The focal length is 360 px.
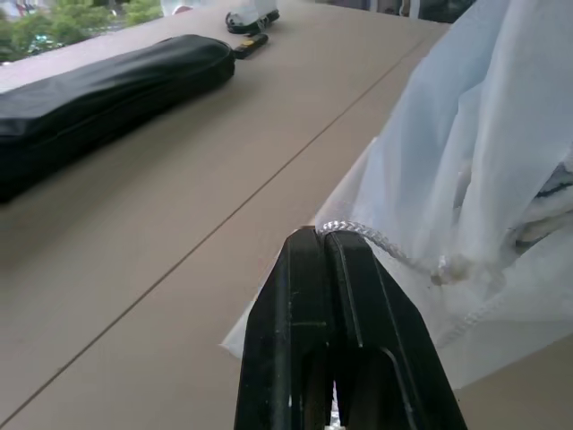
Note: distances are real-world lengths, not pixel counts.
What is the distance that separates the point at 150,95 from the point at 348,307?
307mm

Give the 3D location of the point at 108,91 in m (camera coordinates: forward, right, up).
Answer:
(0.280, -0.143, 0.099)

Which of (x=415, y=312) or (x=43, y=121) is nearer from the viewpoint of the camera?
(x=415, y=312)

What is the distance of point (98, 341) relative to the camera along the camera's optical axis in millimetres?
167

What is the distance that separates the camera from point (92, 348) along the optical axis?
16.4cm

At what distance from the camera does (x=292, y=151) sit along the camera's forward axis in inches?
11.05

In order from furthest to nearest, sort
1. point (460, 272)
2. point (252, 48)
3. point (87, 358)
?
1. point (252, 48)
2. point (87, 358)
3. point (460, 272)

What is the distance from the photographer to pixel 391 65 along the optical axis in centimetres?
41.1

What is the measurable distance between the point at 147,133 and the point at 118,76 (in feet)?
0.171

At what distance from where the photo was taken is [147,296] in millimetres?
185

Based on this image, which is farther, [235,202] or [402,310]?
[235,202]

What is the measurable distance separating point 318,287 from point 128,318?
0.144 m

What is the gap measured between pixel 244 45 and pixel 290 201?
311 mm

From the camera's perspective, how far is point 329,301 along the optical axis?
0.216 feet

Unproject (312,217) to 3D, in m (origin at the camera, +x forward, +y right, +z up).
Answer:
(0.226, 0.016, -0.001)

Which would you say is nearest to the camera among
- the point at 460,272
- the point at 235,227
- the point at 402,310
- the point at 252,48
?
the point at 402,310

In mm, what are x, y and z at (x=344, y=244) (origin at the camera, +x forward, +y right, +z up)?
(78, 13, -6)

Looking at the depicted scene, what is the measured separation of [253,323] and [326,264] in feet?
0.067

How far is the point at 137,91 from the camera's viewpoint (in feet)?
0.982

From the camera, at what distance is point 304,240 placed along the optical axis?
3.23 inches

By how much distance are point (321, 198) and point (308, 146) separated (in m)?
0.065

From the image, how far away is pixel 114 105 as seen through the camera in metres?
0.286
